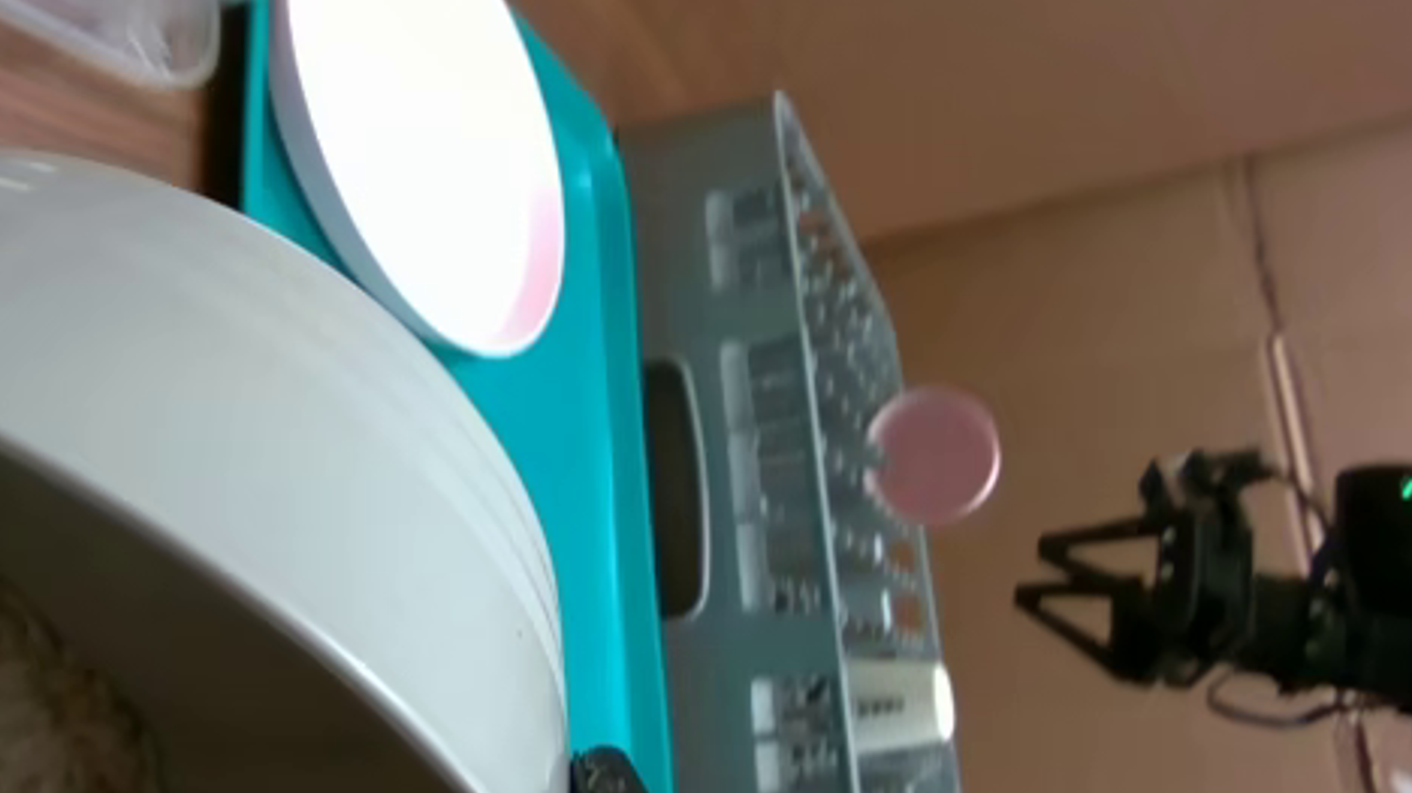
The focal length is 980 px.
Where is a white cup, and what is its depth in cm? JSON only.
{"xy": [897, 685], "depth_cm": 77.4}
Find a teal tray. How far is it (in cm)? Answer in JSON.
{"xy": [553, 396], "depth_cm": 47.0}
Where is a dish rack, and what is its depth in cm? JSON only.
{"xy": [795, 586], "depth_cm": 53.8}
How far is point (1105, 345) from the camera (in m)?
1.093
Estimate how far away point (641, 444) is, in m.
0.525
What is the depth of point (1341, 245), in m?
1.022
